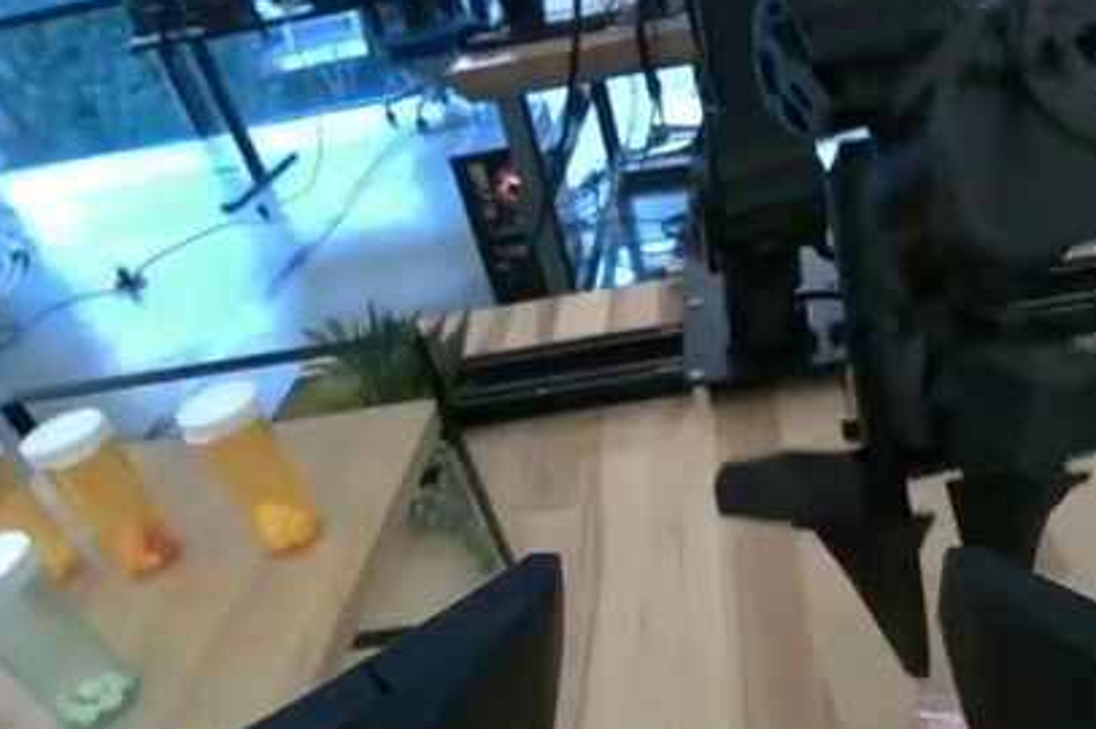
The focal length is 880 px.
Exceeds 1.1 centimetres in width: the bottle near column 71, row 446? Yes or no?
Yes.
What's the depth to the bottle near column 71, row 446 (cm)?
28.6 centimetres.
